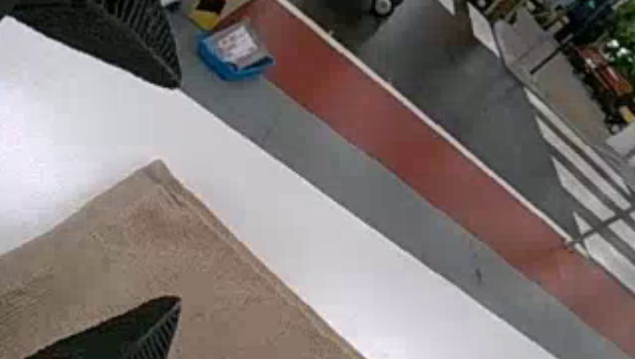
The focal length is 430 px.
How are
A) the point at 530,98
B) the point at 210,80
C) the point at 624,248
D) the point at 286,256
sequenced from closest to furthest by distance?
the point at 286,256
the point at 210,80
the point at 624,248
the point at 530,98

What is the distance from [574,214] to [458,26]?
3.081 meters

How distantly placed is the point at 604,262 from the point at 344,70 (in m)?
2.724

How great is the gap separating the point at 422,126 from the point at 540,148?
7.358ft

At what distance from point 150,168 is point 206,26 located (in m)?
1.867

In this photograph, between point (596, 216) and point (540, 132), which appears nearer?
point (596, 216)

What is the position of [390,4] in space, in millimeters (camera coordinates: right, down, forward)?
(617, -1470, 3635)

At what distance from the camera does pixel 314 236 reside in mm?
391

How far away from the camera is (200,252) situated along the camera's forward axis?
316mm

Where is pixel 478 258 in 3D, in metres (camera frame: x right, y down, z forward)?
(0.852, 0.419, 2.223)

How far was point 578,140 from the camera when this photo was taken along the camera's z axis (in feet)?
19.241

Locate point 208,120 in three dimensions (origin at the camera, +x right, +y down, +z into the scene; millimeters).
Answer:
(-98, -53, 402)

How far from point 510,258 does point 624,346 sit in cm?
111.2

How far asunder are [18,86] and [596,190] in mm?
5584

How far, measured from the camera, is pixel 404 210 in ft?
6.809

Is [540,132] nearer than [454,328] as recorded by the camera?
No

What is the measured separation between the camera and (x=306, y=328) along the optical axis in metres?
0.329

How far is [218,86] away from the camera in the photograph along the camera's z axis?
1829mm

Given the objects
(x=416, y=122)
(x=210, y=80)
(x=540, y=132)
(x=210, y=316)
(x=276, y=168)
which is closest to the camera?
(x=210, y=316)

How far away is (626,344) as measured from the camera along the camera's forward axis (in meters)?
2.680

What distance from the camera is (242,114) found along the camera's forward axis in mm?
1804

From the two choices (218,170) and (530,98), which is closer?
(218,170)

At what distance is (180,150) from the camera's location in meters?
0.362
